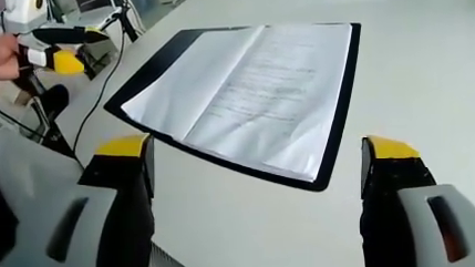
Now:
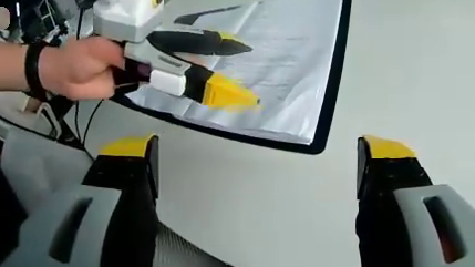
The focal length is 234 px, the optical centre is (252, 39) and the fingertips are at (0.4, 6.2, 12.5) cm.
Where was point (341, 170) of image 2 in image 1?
[343, 208]
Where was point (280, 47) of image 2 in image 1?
[287, 78]
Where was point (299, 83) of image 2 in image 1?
[305, 120]
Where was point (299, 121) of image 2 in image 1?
[304, 158]
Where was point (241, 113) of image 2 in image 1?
[245, 145]
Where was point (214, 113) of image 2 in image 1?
[216, 141]
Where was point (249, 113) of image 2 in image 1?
[253, 146]
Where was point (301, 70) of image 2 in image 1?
[308, 105]
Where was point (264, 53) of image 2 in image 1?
[270, 83]
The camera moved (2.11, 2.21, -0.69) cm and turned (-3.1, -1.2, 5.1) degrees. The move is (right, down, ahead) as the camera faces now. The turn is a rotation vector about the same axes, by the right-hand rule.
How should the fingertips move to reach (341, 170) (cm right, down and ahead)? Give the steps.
In image 1: (343, 208)
Lens distortion: too large to triangulate
Depth by eye ≈ 18.0 cm
Right of the camera ≈ 8.2 cm
Down from the camera ≈ 12.0 cm
Offset = (right, down, depth) - fingertips = (8.2, 12.0, 18.0) - (0.4, 6.2, 12.5) = (7.8, 5.8, 5.5) cm
Is that point where the fingertips would close? no
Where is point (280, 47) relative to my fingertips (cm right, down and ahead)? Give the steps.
In image 1: (287, 78)
Lens distortion: small
With the camera's turn undone = (287, 78) rotated by (3.1, 1.2, -5.1) degrees = (295, 62)
Parallax in x = 295 - 280 = 15 px
Pixels from centre = 295 - 252 = 43 px
Depth = (focal length * move right - pixels from centre * move ahead) / parallax = (234 * 2.11 - 43 * (-0.69)) / 15 = (493.74 - (-29.67)) / 15 = 523.41 / 15 = 34.9 cm
Right of the camera = (x - centre x) * depth / focal length = (280 - 252) * 34.9 / 234 = 4.2 cm
Down from the camera = (y - centre y) * depth / focal length = (47 - 39) * 34.9 / 234 = 1.2 cm
Offset = (right, down, depth) - fingertips = (4.2, 1.2, 34.9) - (0.4, 6.2, 12.5) = (3.8, -5.0, 22.4) cm
Is that point where the fingertips would close? no
